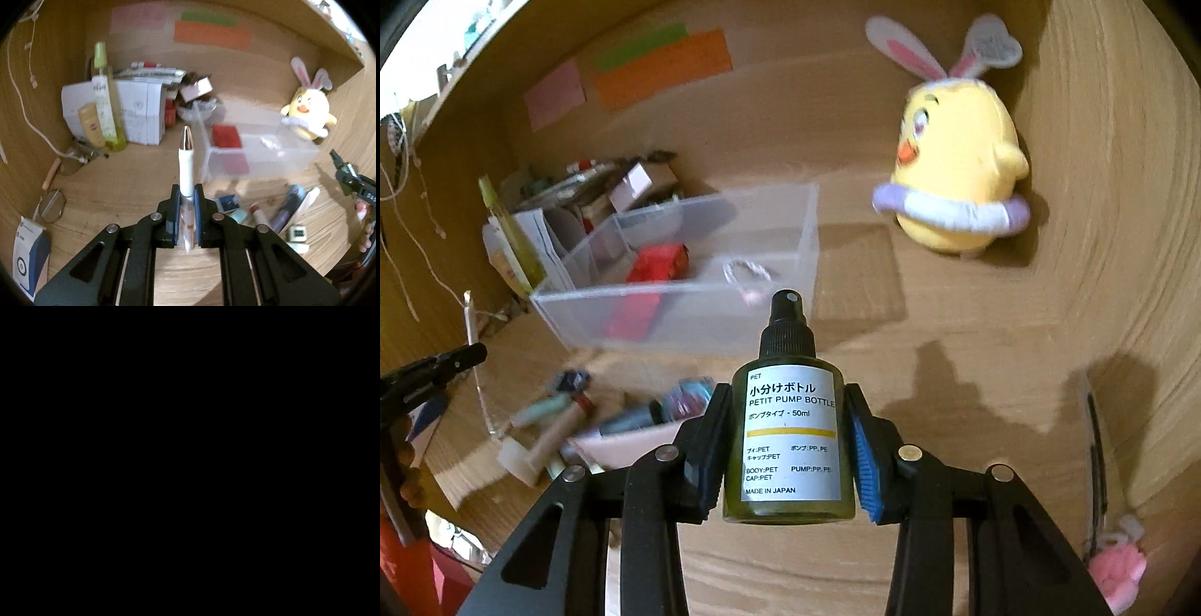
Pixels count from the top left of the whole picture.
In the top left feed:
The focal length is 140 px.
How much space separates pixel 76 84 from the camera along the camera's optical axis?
0.200 metres

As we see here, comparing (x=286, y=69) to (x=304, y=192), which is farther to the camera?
(x=286, y=69)

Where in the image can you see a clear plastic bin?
(258, 150)

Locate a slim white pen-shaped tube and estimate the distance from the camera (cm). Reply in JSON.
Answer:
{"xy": [186, 162], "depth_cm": 9.4}

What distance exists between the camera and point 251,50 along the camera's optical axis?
0.311 m

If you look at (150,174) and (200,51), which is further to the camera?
(200,51)

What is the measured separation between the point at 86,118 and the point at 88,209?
0.164 meters

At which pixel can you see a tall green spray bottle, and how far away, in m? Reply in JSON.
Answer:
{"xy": [103, 94], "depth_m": 0.199}

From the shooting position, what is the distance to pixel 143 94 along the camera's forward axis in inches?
9.12

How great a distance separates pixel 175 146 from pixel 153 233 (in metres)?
0.248

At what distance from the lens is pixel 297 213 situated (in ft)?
0.529

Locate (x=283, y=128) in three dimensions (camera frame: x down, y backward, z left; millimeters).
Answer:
(-65, -333, -263)

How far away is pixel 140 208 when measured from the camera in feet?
0.634

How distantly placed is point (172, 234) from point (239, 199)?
0.585ft

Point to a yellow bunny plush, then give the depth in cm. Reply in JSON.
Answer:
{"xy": [308, 110], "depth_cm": 30.9}

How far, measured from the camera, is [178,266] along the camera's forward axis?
5.27 inches

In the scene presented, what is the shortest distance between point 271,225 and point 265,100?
1.324 feet

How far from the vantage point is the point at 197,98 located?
0.346 m

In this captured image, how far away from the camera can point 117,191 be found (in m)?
0.209

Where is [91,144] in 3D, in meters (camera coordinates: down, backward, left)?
(-0.016, -0.271, 0.216)

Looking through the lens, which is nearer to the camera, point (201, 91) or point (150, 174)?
point (150, 174)
